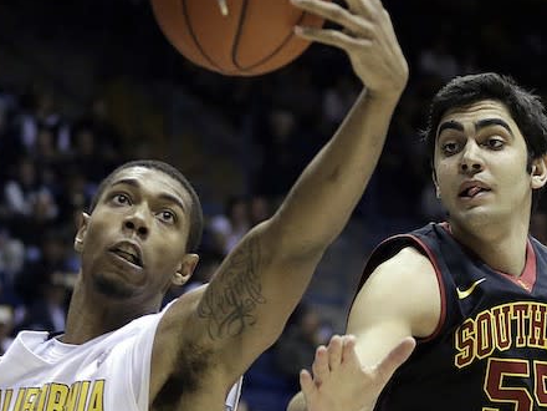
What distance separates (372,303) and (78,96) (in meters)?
10.8

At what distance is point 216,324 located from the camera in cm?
265

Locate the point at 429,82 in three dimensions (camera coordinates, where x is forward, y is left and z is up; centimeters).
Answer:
(1505, -189, 149)

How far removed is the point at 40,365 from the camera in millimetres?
3210

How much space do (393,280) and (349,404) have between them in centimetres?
75

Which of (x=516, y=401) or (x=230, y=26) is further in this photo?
(x=516, y=401)

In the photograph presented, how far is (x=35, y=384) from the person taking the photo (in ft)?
10.3

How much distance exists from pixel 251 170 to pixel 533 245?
30.7 ft

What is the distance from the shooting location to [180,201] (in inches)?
136

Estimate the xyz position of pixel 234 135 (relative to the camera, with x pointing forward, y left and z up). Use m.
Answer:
(13.54, 0.43, 0.77)

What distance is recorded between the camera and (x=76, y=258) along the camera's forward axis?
32.4 ft

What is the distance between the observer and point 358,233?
13031 mm

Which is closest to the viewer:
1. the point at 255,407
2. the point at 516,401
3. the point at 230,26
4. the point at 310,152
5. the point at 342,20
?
the point at 342,20

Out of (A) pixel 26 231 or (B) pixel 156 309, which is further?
(A) pixel 26 231

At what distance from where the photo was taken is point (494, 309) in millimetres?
3321

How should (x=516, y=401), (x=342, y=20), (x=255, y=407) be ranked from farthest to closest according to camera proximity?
1. (x=255, y=407)
2. (x=516, y=401)
3. (x=342, y=20)

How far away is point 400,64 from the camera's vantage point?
7.30ft

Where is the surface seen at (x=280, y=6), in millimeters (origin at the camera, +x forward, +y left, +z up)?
(2562, -14, 412)

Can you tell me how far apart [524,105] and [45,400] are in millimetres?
1576

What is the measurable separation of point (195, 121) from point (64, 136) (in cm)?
264

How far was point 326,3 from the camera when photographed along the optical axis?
2160mm

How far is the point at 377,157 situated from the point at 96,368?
1086 mm

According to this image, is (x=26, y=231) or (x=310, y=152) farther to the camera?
(x=310, y=152)
